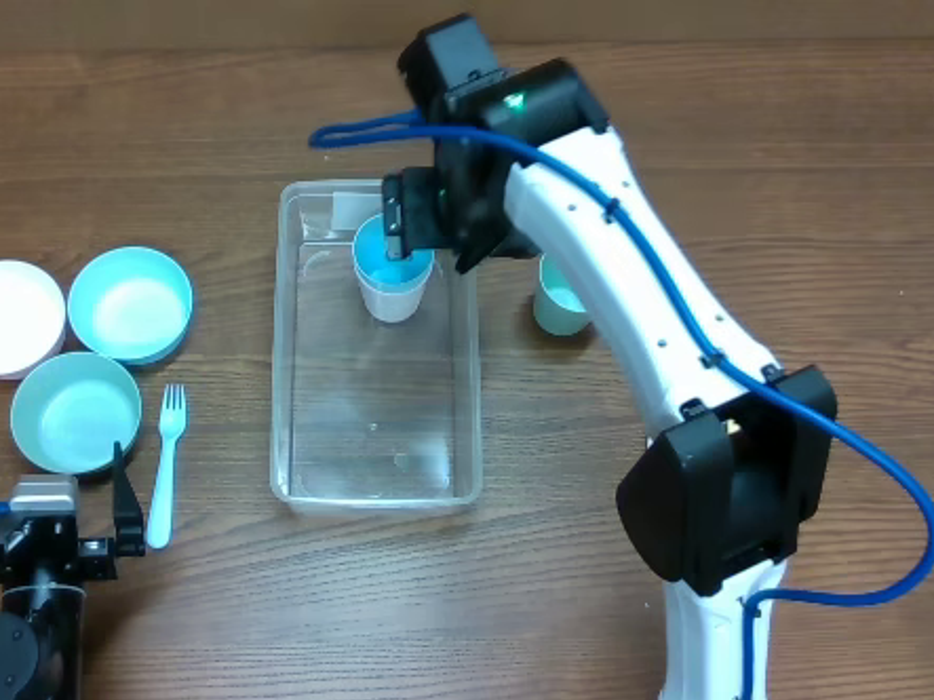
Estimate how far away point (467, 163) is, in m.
0.575
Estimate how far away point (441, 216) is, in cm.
72.4
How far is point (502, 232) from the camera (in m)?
0.745
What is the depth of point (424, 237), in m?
0.739
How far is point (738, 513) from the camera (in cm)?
52.5
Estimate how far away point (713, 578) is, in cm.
54.0
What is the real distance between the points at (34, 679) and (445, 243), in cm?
42.2
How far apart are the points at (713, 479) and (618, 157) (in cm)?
19.0
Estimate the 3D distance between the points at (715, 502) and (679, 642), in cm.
17.1
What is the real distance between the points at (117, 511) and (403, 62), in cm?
38.0
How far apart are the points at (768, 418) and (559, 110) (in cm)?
21.1
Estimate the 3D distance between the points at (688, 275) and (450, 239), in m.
0.251
